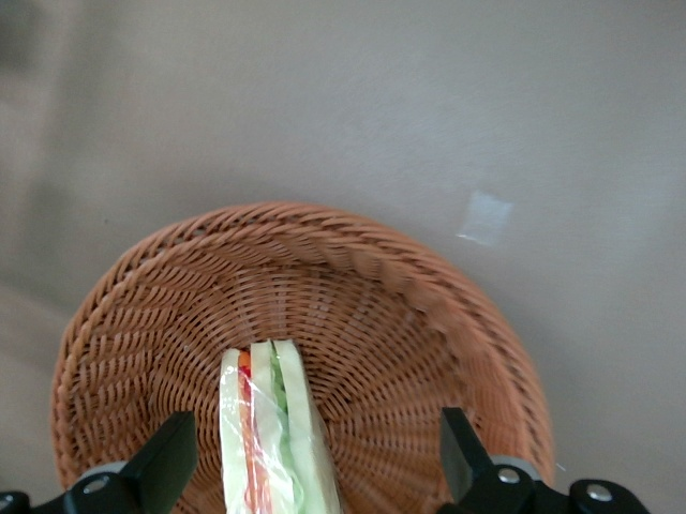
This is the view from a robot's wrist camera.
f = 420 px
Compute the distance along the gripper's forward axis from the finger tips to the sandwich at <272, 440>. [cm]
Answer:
4.8 centimeters
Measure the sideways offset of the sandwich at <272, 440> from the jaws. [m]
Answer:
0.026 meters left
